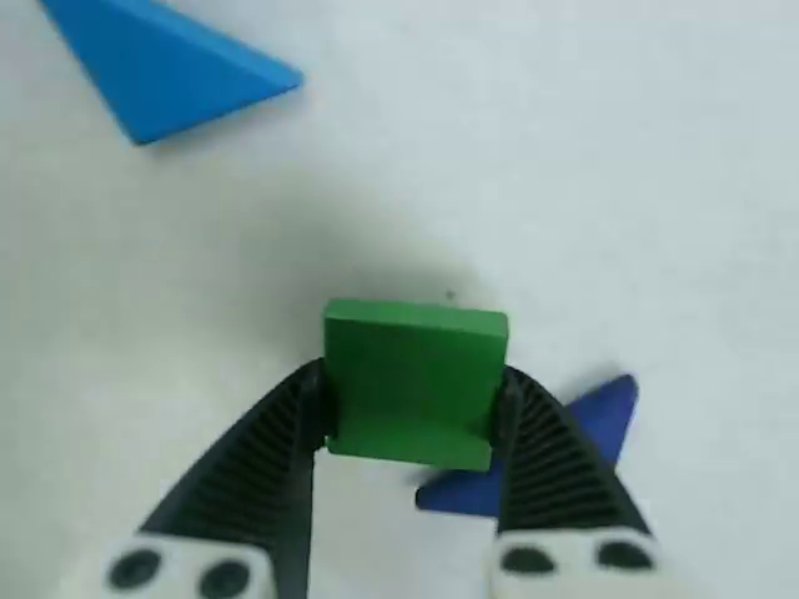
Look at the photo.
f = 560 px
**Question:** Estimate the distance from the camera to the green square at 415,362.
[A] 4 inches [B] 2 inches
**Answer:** A

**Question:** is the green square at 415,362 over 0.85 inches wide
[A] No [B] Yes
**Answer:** B

